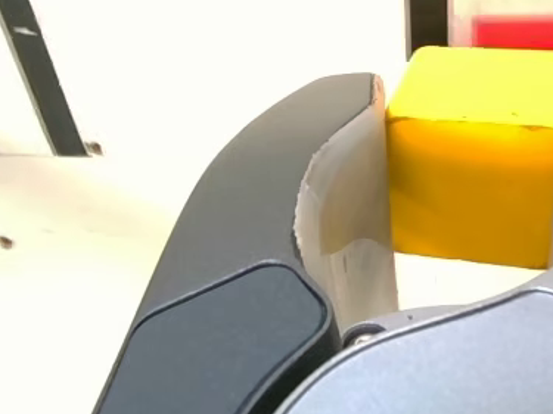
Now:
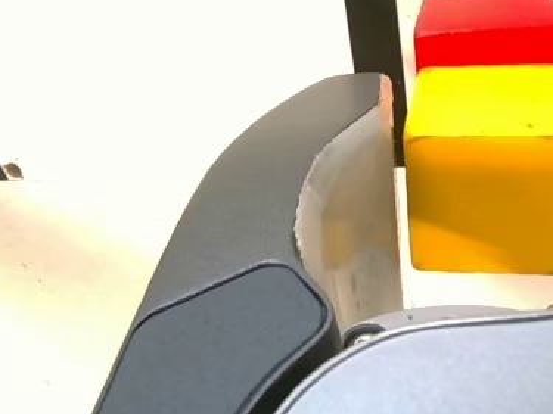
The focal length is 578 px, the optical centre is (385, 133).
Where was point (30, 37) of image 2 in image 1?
[127, 35]
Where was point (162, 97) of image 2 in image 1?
[239, 92]
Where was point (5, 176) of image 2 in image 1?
[86, 152]
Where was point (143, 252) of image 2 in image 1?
hidden
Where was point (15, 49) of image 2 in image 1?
[112, 45]
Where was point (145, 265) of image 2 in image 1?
hidden
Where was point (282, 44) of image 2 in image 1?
[348, 53]
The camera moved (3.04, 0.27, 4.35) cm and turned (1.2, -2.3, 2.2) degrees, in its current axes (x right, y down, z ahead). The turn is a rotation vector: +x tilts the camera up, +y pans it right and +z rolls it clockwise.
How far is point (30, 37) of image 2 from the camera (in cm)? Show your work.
In image 1: (127, 35)
Lens distortion: small
With the camera's turn undone = (127, 35) rotated by (-1.2, 2.3, -2.2) degrees = (152, 58)
Disparity in x = 152 − 30 = 122 px
Pixels from centre = 152 − 385 = -233 px
Depth = (focal length × move right − pixels from centre × move ahead) ÷ disparity = (578 × 3.04 − (-233) × 4.35) ÷ 122 = (1757.12 − (-1013.55)) ÷ 122 = 2770.67 ÷ 122 = 22.7 cm
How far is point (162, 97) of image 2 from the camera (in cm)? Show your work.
In image 1: (239, 92)
Lens distortion: small
With the camera's turn undone = (239, 92) rotated by (-1.2, 2.3, -2.2) degrees = (262, 110)
Disparity in x = 262 − 162 = 100 px
Pixels from centre = 262 − 385 = -123 px
Depth = (focal length × move right − pixels from centre × move ahead) ÷ disparity = (578 × 3.04 − (-123) × 4.35) ÷ 100 = (1757.12 − (-535.05)) ÷ 100 = 2292.17 ÷ 100 = 22.9 cm
